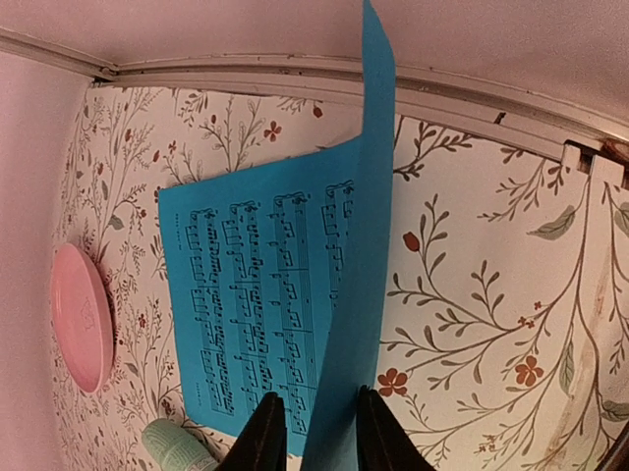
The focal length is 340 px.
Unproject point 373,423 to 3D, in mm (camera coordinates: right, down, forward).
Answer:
(14, 47, 72)

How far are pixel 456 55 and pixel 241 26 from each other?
0.532 feet

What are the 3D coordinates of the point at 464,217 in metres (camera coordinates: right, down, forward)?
(0.077, -0.008, 0.162)

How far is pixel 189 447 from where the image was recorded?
23.4 centimetres

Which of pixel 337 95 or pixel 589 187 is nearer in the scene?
pixel 589 187

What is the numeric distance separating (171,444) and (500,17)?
37.2cm

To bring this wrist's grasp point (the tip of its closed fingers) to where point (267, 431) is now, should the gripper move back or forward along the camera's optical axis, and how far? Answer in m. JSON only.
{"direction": "back", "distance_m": 0.023}

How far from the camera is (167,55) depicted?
13.23 inches

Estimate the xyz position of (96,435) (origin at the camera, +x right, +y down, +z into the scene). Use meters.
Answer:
(-0.350, 0.323, 0.388)

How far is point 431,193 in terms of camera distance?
170 mm

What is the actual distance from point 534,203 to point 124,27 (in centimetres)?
38.4

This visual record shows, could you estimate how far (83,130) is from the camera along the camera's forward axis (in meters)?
0.399

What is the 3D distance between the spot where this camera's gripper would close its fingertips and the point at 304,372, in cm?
11.8

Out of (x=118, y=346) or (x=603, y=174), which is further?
(x=118, y=346)

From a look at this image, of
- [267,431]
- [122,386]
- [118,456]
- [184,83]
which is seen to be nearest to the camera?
[267,431]

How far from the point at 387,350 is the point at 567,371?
10.3 cm

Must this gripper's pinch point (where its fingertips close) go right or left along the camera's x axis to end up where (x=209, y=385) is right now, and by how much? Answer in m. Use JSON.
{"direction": "left", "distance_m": 0.089}

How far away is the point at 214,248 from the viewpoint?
0.245 m

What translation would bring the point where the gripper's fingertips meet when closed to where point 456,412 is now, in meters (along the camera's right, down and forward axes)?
(0.077, 0.048, 0.064)

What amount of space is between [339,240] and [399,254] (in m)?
0.037

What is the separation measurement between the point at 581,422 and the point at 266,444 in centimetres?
17.3

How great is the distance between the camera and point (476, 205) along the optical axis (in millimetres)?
159

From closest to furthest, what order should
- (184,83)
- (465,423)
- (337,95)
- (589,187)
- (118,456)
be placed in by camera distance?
(589,187) → (465,423) → (337,95) → (184,83) → (118,456)

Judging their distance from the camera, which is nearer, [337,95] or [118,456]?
[337,95]

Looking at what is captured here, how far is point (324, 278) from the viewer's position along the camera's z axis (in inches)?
7.83

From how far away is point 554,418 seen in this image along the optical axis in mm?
130

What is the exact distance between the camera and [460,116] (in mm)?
175
